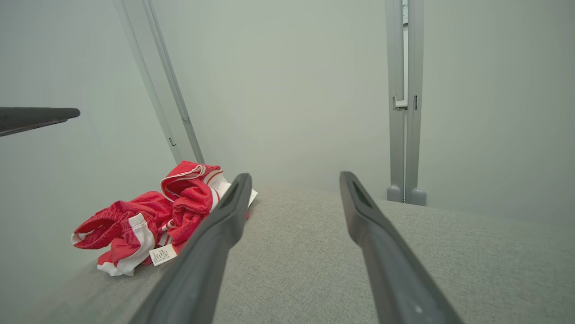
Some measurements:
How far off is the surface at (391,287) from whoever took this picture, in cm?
6.2 centimetres
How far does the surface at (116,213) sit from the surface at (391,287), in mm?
469 millimetres
